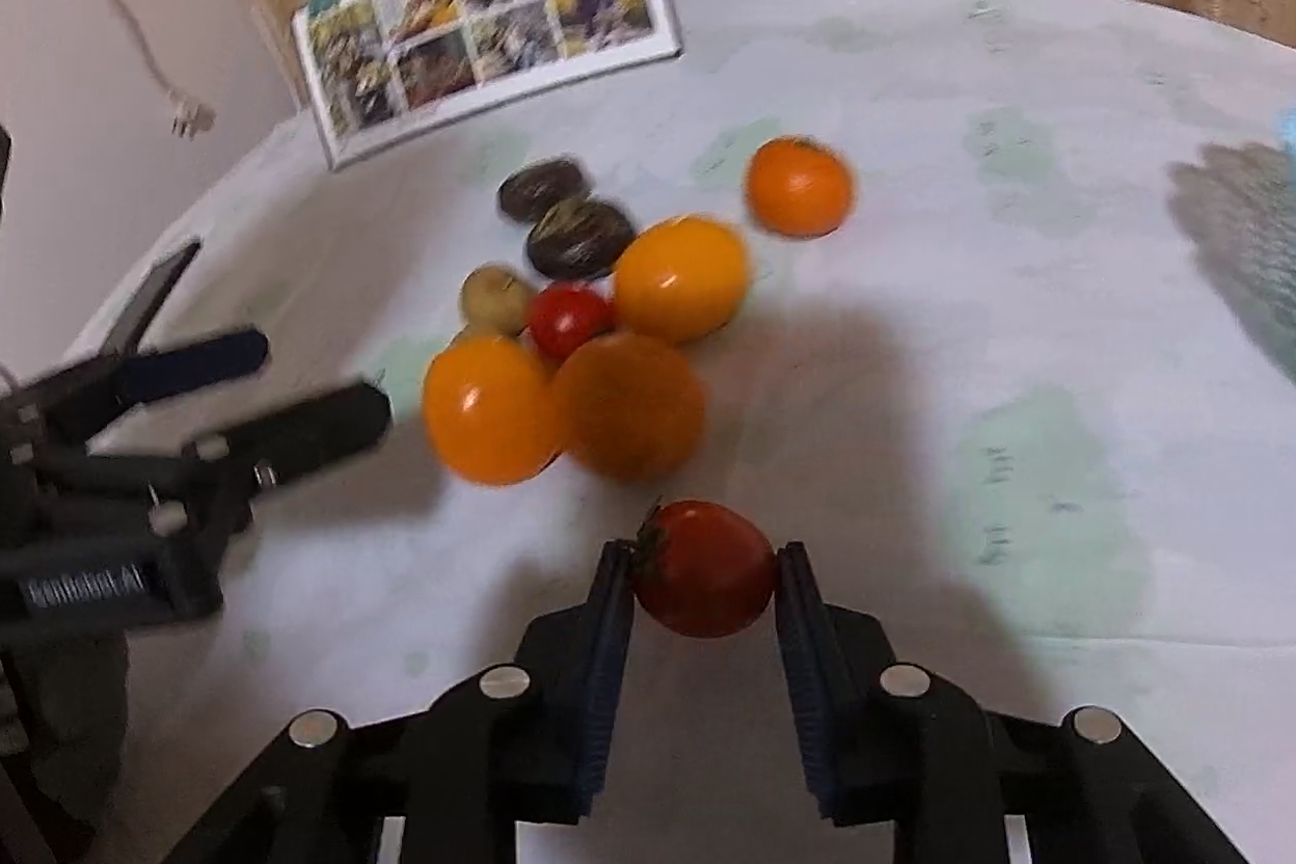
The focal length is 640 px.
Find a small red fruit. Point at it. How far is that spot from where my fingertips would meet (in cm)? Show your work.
Where the fingertips would meet: pixel (703, 580), depth ≈ 12.9 cm
Small red fruit: pixel (702, 559), depth ≈ 11.3 cm
Ahead = object depth − fingertip depth = 11.3 − 12.9 = -1.6 cm
Right of the fingertips ≈ 0.0 cm
Down from the fingertips ≈ -0.9 cm
Straight-line distance = √(ahead² + right² + down²) = √((-1.6)² + 0.0² + (-0.9)²) = 1.8 cm
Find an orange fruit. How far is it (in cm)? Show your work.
Pixel: (627, 395)
Opposite edges: (618, 333), (645, 480)
Size in the image = √((645 − 618)² + (480 − 333)²) = 149 px
Actual size ≈ 3.8 cm
Depth = focal length × actual size / size in the image = 640 × 3.8 / 149 = 16.3 cm
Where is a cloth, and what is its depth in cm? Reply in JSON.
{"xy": [1043, 419], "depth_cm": 15.3}
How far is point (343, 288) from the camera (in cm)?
29.0
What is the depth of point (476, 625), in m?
0.151
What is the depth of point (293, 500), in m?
0.197
